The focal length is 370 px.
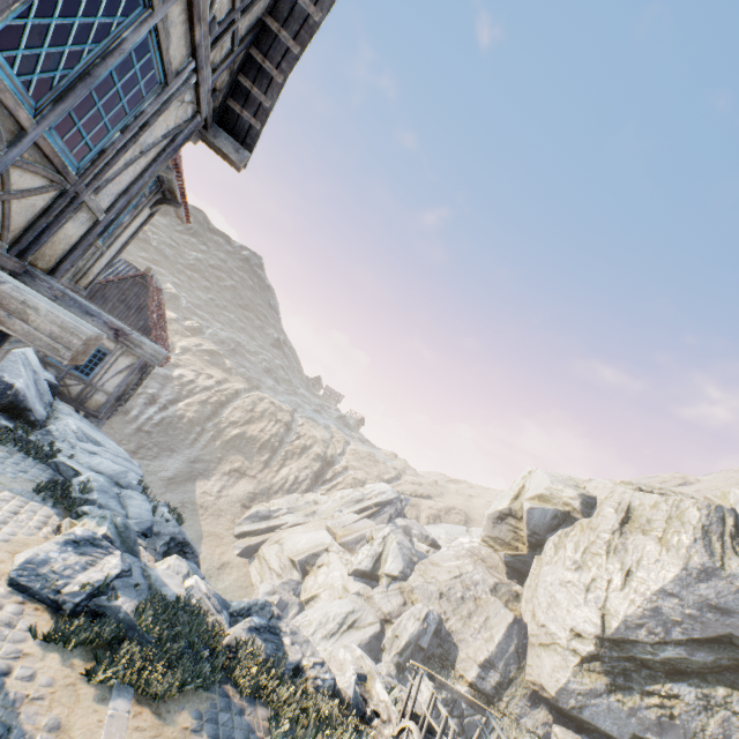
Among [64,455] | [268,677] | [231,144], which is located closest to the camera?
[231,144]

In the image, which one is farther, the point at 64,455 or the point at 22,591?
the point at 64,455

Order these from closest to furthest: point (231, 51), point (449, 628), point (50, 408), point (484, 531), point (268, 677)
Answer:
point (231, 51), point (268, 677), point (50, 408), point (449, 628), point (484, 531)

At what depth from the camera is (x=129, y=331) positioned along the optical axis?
13.3 feet

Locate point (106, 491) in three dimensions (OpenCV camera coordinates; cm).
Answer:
(-643, 298, 905)

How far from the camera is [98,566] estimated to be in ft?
20.5

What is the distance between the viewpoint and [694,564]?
19.7 meters

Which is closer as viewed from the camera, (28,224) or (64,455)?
(28,224)

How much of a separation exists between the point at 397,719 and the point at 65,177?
30.9 feet

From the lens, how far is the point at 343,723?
263 inches

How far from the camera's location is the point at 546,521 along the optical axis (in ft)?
92.0

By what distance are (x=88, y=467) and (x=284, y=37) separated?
1084 cm

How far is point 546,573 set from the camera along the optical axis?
25.0 m

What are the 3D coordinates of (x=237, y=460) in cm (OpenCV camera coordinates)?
(-1543, 1058, 4312)

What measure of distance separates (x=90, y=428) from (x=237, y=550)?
2293cm

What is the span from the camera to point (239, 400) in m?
54.9

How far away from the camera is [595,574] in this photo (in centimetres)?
2248

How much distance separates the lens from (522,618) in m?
24.7

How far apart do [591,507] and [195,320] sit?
6820 centimetres

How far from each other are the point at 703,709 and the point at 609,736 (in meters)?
4.50

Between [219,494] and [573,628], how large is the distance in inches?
1230

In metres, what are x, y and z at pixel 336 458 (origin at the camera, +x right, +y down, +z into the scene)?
(-5.23, 14.23, 58.75)

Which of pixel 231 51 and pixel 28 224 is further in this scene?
pixel 231 51
